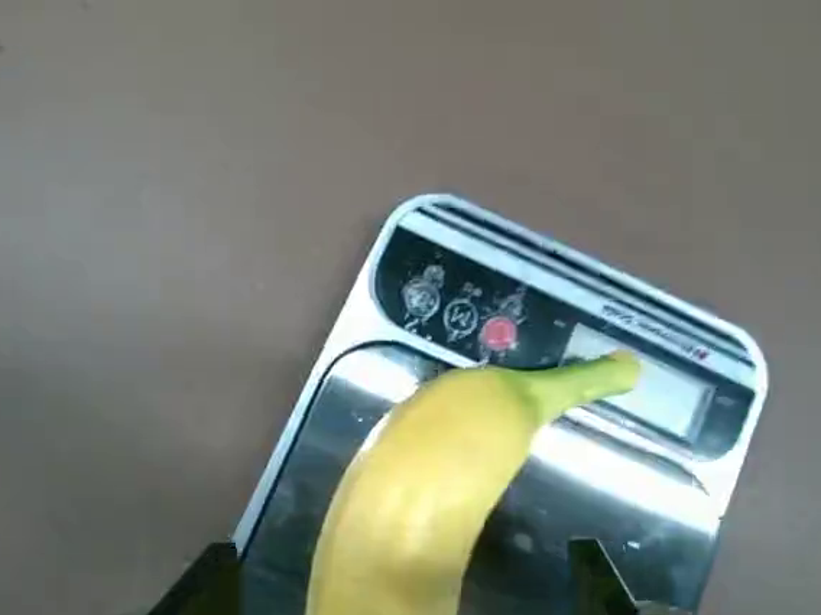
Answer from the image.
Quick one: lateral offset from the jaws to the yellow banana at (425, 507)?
0.5 centimeters to the right

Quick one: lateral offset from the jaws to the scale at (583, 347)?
5.9 centimeters to the right

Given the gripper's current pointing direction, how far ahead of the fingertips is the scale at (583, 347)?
4.8 centimeters

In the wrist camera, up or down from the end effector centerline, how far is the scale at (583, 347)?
5.0 centimeters up

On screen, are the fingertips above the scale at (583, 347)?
no

